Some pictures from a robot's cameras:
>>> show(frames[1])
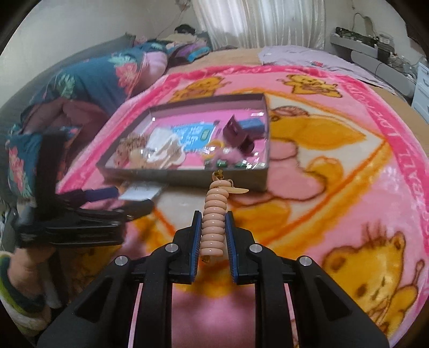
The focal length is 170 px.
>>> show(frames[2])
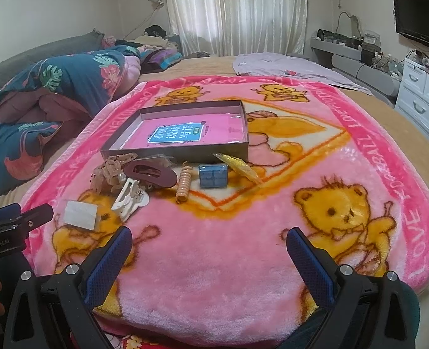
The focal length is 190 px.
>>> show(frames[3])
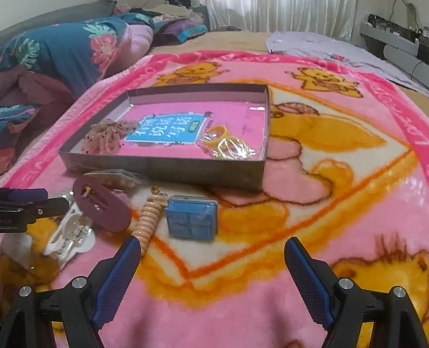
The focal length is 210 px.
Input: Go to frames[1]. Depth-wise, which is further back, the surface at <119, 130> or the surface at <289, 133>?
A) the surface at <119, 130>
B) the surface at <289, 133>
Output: A)
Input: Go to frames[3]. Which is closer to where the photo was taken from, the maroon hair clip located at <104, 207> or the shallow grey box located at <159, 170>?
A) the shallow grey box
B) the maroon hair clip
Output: B)
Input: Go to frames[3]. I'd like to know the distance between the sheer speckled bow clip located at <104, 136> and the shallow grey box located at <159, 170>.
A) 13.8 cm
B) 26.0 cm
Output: A)
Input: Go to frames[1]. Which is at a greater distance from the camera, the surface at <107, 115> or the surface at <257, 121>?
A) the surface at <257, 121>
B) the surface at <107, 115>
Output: B)
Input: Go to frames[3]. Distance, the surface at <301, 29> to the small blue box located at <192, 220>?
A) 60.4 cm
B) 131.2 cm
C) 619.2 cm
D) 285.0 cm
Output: D)
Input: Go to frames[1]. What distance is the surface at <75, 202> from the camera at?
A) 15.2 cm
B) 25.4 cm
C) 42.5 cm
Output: A)
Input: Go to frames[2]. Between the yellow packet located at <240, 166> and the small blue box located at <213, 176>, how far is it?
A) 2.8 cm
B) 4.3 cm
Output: B)
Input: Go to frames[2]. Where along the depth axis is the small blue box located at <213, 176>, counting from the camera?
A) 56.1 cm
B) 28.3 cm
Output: B)
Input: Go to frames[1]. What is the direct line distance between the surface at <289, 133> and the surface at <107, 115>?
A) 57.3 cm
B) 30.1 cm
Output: A)
